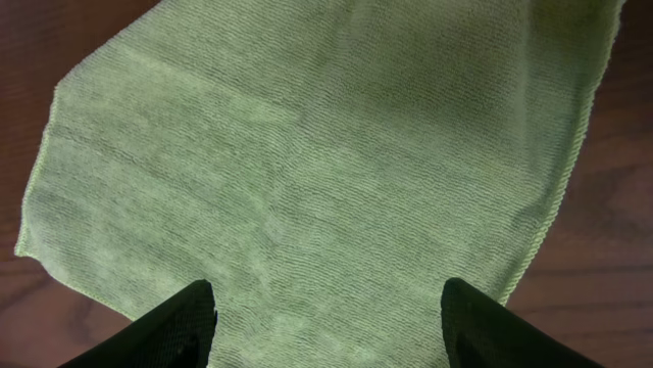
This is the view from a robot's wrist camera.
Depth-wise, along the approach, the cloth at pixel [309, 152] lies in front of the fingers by 11 centimetres.
